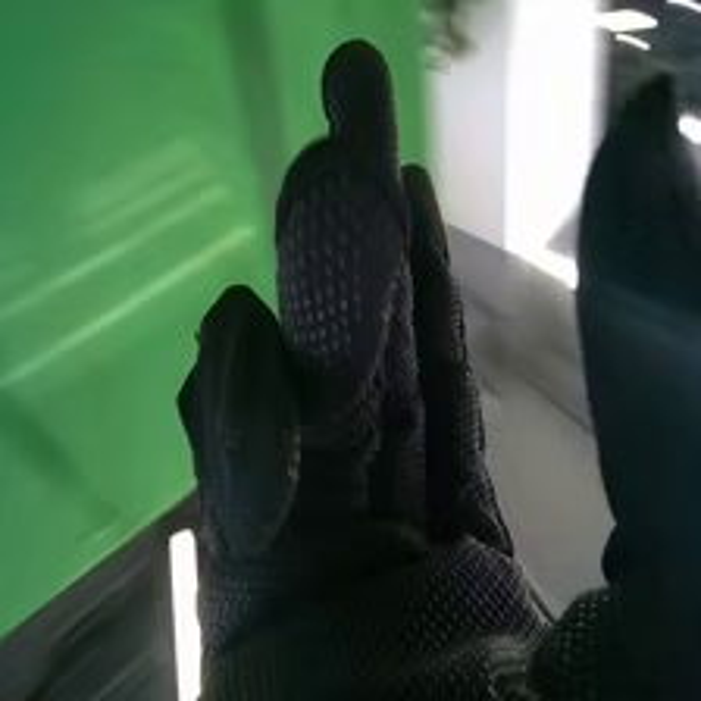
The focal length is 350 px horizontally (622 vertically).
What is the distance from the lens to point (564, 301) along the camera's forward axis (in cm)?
284.7

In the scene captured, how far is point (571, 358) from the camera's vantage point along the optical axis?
9.427ft
